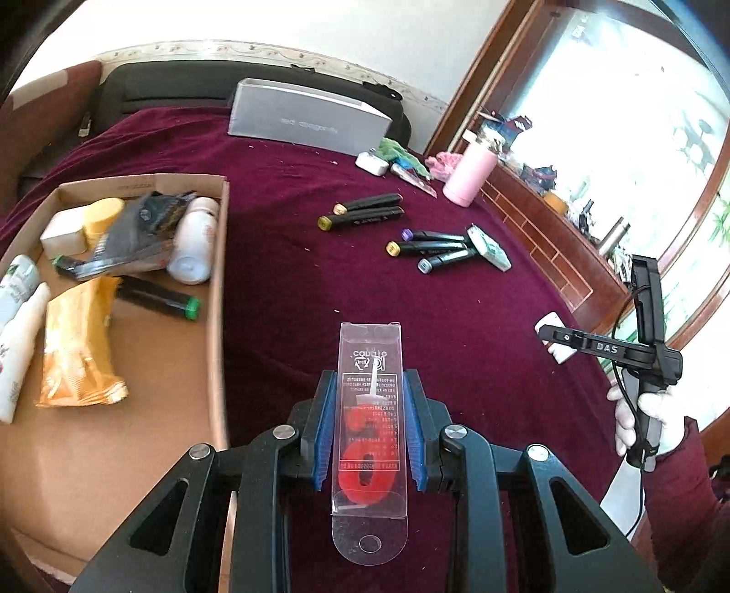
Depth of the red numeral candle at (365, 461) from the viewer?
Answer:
9.2 cm
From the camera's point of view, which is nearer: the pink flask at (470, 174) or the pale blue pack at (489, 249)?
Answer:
the pale blue pack
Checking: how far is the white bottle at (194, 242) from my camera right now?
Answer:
16.0 cm
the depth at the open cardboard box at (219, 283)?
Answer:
14.7 cm
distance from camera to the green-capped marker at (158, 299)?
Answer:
14.3 cm
